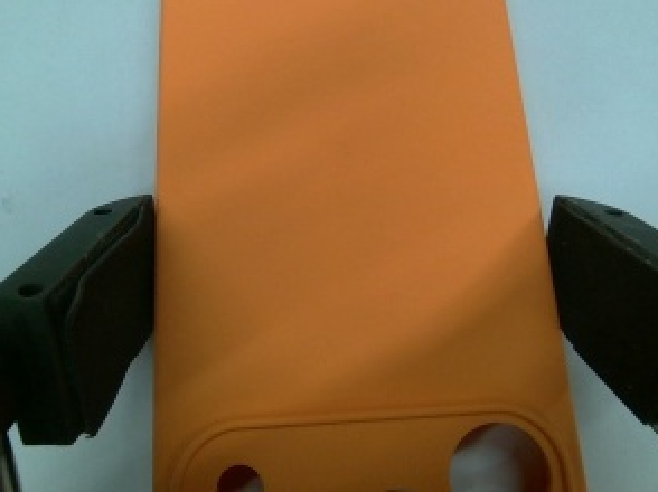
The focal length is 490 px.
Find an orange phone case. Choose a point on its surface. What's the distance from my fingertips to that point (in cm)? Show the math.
Where the fingertips would meet: at (363, 232), depth ≈ 11.2 cm
Orange phone case: at (356, 332), depth ≈ 8.2 cm
Ahead = object depth − fingertip depth = 8.2 − 11.2 = -3.0 cm
Right of the fingertips ≈ -0.4 cm
Down from the fingertips ≈ 1.6 cm
Straight-line distance = √(ahead² + right² + down²) = √((-3.0)² + (-0.4)² + 1.6²) = 3.4 cm
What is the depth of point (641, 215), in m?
0.107
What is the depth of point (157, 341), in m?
0.083
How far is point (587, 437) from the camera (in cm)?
9.7
